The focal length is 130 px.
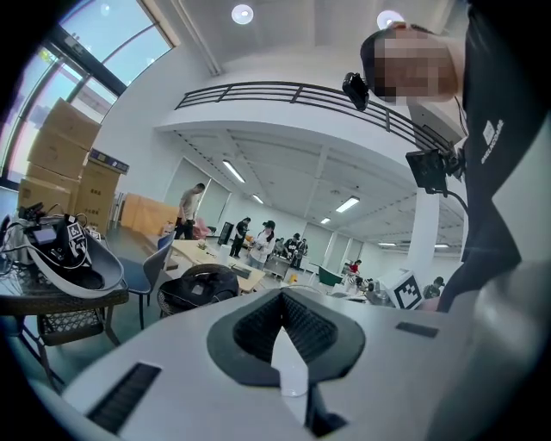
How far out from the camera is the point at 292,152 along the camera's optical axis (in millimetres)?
2245

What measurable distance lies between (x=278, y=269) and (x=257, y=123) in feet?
11.828

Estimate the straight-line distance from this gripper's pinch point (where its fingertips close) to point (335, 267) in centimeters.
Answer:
529.3

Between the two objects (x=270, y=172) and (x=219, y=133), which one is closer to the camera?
(x=219, y=133)

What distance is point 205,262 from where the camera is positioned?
1.391 metres

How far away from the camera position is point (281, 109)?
143.1cm

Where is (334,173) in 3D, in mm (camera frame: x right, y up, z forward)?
(1121, 924, 2320)

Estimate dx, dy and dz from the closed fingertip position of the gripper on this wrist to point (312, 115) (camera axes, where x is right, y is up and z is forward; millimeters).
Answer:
(437, 1382, 1234)

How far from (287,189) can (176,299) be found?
3832 millimetres

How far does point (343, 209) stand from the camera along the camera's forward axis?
119.29 inches

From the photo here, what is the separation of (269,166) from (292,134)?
1.631m

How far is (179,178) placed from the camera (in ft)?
10.725

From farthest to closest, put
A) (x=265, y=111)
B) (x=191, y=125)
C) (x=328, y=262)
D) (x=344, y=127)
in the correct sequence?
(x=328, y=262) → (x=191, y=125) → (x=265, y=111) → (x=344, y=127)

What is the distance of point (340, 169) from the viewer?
6.960 ft

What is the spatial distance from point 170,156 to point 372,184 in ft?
15.834

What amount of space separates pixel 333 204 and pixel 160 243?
3999 mm

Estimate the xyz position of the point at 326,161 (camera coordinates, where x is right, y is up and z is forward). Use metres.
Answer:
(0.874, 1.043, 2.074)

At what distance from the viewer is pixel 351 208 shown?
345.2cm

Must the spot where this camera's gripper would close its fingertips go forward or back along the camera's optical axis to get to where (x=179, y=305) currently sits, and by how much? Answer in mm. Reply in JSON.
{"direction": "forward", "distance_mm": 514}

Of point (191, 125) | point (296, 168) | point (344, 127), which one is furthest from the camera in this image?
point (296, 168)

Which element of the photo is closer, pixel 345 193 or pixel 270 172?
pixel 345 193

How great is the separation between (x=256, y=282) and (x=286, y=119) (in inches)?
80.98

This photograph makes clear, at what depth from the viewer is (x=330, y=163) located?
6.805 feet

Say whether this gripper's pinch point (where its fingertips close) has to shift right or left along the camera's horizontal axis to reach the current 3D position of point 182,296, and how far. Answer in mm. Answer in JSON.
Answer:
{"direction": "left", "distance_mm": 642}

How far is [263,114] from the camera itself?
1.455m

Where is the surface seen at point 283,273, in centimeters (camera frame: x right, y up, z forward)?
(20.8, -158.8, 374.9)

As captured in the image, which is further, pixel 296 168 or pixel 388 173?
pixel 296 168
